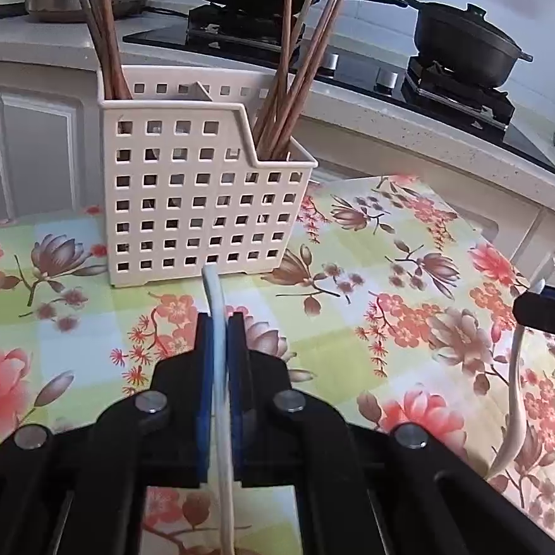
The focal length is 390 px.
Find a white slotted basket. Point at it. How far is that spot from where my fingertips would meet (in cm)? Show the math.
Where the fingertips would meet: at (220, 332), depth ≈ 13.1 cm
White slotted basket: at (189, 192), depth ≈ 24.8 cm
Ahead = object depth - fingertip depth = 24.8 - 13.1 = 11.7 cm
Right of the fingertips ≈ -2.0 cm
Down from the fingertips ≈ -5.9 cm
Total distance = √(ahead² + right² + down²) = √(11.7² + (-2.0)² + (-5.9)²) = 13.3 cm
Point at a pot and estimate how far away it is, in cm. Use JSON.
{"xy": [456, 38], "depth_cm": 55.2}
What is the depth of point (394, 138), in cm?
48.1
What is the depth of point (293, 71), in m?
0.551
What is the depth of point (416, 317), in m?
0.305
